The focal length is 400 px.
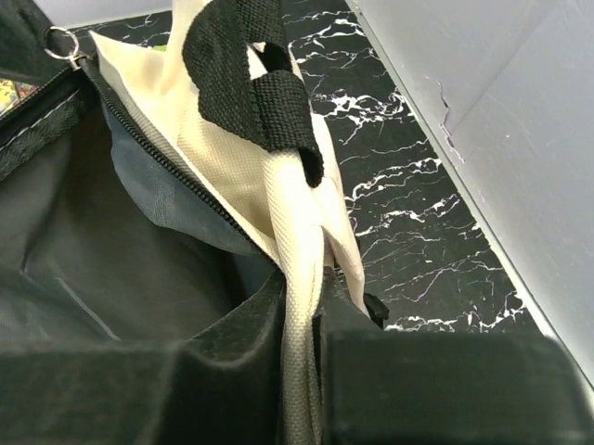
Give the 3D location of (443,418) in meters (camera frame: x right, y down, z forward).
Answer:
(0.011, 0.015, 0.029)

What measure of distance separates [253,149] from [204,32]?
1.46 inches

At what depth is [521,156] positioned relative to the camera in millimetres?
451

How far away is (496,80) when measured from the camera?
455mm

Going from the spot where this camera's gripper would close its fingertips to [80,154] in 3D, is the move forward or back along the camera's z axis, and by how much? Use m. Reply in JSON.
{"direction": "forward", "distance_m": 0.047}

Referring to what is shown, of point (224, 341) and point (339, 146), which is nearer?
point (224, 341)

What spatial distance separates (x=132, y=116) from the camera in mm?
149

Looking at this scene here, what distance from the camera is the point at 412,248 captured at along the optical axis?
496mm

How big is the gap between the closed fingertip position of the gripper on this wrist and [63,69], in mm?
130

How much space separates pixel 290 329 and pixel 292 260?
18mm

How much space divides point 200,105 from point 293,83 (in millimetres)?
28

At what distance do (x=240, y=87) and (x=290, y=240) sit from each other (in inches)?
1.76

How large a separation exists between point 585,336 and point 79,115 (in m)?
0.531

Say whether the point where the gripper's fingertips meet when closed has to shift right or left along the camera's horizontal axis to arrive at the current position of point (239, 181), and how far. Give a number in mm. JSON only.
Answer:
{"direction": "left", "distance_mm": 20}

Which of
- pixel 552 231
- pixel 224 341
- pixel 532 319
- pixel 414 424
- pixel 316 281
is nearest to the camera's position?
pixel 414 424

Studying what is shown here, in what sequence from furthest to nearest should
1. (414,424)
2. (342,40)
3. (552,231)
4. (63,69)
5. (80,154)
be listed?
(342,40) → (552,231) → (80,154) → (63,69) → (414,424)

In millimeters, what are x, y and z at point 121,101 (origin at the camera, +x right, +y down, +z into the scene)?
(-65, -45, 155)

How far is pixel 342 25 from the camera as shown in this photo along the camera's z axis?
0.640 m

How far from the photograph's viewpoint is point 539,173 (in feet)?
1.425

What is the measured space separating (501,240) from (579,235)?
10.4cm

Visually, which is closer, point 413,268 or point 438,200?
point 413,268

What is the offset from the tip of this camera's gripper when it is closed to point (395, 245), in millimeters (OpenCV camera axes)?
(121, 9, 347)

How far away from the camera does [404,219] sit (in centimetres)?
51.2

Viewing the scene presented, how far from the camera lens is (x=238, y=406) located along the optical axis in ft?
0.170

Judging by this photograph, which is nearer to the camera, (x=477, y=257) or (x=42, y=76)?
(x=42, y=76)

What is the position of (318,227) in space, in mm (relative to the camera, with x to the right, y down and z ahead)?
(6, 1, 115)

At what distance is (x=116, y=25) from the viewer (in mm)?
608
